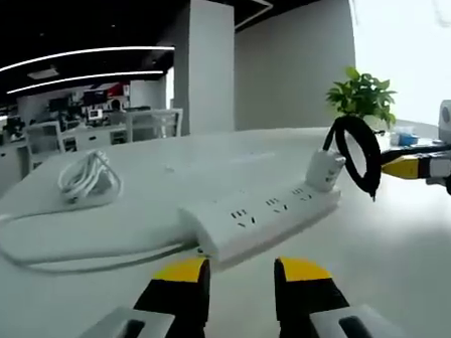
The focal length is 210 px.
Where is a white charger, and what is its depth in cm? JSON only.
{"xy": [324, 171], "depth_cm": 25.0}
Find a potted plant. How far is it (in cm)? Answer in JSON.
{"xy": [363, 98], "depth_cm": 82.5}
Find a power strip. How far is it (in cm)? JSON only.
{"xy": [260, 213], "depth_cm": 20.7}
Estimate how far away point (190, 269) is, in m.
0.094
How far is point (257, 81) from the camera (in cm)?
343.8
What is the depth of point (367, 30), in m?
1.752
